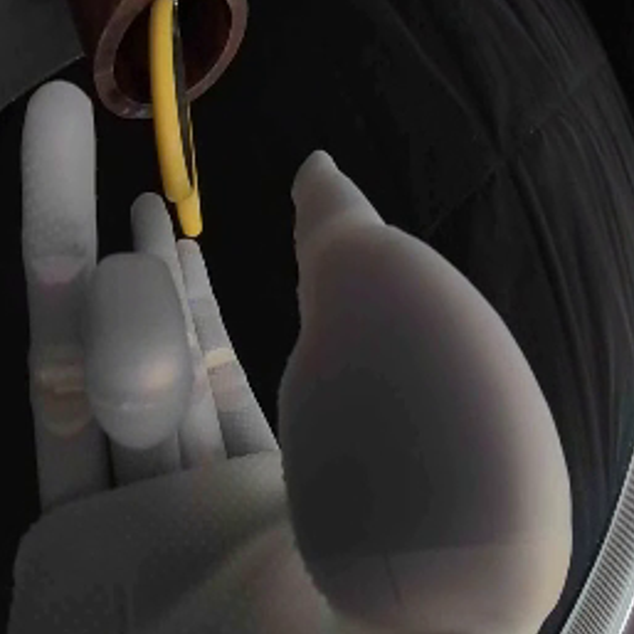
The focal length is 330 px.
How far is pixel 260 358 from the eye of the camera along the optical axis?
0.559 metres

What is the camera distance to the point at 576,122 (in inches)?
42.21

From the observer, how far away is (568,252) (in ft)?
3.100

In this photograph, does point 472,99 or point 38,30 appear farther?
point 472,99

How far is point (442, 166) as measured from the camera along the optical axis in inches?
29.29

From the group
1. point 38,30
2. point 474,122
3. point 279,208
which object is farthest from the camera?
point 474,122

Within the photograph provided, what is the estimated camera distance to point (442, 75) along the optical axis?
30.51 inches

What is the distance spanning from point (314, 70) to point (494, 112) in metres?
0.586

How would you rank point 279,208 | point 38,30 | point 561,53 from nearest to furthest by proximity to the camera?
point 38,30, point 279,208, point 561,53

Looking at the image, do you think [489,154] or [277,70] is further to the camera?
[489,154]

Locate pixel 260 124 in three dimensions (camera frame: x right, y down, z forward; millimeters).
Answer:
(-105, -293, 581)

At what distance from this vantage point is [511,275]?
0.815 metres

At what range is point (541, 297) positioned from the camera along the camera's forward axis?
2.839ft

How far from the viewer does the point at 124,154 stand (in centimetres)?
46.9

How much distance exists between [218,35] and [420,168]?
652 millimetres

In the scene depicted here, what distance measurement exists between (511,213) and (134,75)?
3.143 ft

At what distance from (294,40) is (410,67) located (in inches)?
12.24

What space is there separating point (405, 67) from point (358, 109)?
20.2 cm

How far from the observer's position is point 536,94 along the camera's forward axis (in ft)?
3.139

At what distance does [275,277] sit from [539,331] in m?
0.777

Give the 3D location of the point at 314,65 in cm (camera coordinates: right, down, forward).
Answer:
(0.1, -43.3, 63.2)

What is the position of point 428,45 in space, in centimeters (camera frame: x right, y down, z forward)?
(31.6, -59.0, 76.5)

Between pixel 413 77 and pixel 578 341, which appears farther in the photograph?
pixel 578 341
